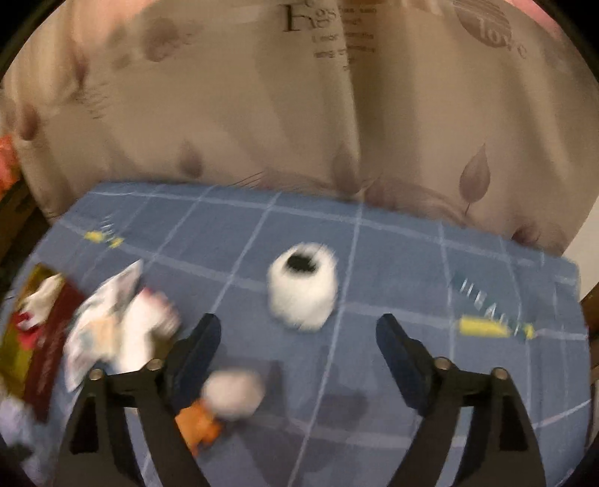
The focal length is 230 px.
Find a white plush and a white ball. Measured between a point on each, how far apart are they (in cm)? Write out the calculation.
White plush: pixel (300, 298), depth ~ 18.8 cm
White ball: pixel (234, 394), depth ~ 13.6 cm
Offset across the image ~ 7.7 cm
Depth offset = 18.8 - 13.6 = 5.2 cm
Total distance = sqrt(offset across the image**2 + depth offset**2) = sqrt(7.7**2 + 5.2**2) = 9.3 cm
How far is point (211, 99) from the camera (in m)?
0.252
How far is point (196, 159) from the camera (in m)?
0.339
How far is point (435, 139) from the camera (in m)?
0.220
